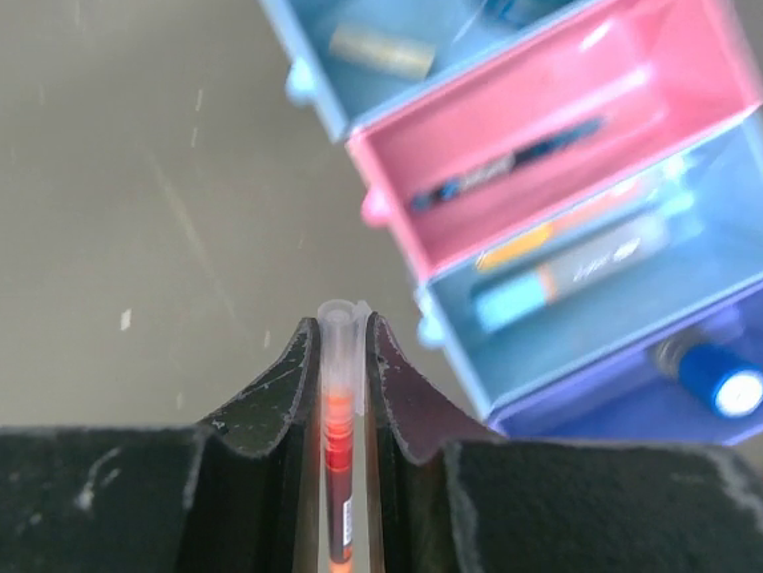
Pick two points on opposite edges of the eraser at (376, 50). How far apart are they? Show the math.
Real size ≈ 5.4 cm
Edge pixels: (332, 38), (431, 65)
Size in the image = √((431 − 332)² + (65 − 38)²) = 103 px
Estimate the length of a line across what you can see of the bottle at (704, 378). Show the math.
Real size ≈ 2.8 cm
Edge pixels: (695, 395), (723, 349)
Size in the image = √((723 − 695)² + (395 − 349)²) = 54 px
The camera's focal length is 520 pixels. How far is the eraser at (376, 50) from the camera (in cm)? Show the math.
Depth = focal length × real size ÷ size in the image = 520 × 5.4 ÷ 103 = 27.3 cm
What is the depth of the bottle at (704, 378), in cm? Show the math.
Depth = focal length × real size ÷ size in the image = 520 × 2.8 ÷ 54 = 27.0 cm
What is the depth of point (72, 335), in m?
0.33
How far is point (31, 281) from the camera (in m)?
0.32
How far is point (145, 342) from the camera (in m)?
0.33
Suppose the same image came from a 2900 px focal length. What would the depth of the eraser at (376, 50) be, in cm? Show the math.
Depth = focal length × real size ÷ size in the image = 2900 × 5.4 ÷ 103 = 152.0 cm
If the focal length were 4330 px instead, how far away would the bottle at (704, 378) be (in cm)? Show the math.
Depth = focal length × real size ÷ size in the image = 4330 × 2.8 ÷ 54 = 224.5 cm
